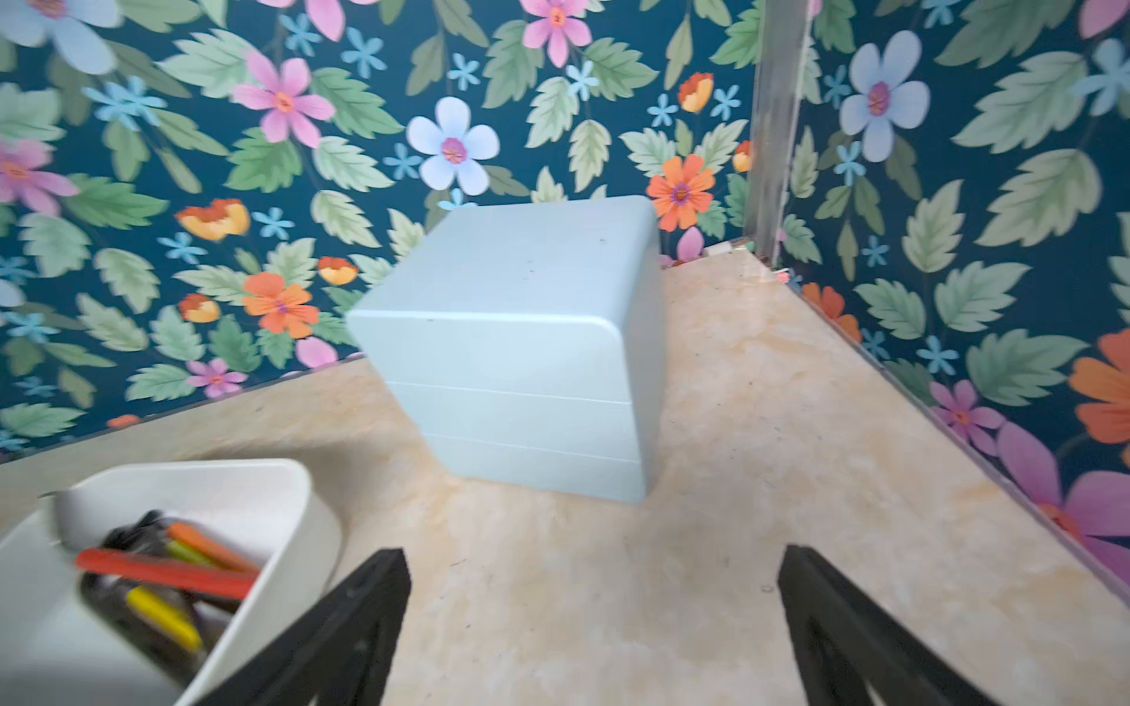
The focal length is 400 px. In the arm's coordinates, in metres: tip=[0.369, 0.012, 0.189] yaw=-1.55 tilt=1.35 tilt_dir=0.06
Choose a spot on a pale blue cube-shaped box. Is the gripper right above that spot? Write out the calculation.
Pale blue cube-shaped box: pixel (508, 332)
Spot straight below the gripper: below the image
Offset right in the image ≈ -0.040 m
Offset up in the image ≈ 0.124 m
Image right, in the arm's axes = (cos(yaw), sin(yaw)) = (cos(-1.55), sin(-1.55)) = (0.021, -1.000)
Image up, in the arm's axes = (-sin(yaw), cos(yaw)) = (1.000, 0.021)
Move = offset right × image right + offset up × image up = -0.040 × (0.021, -1.000) + 0.124 × (1.000, 0.021) = (0.123, 0.043) m
New position = tip + move = (0.369, 0.012) + (0.123, 0.043) = (0.492, 0.055) m
Distance to move = √(0.123² + 0.043²) = 0.130 m
Lined up (within 0.02 m)? 0.130 ≥ 0.02, so no
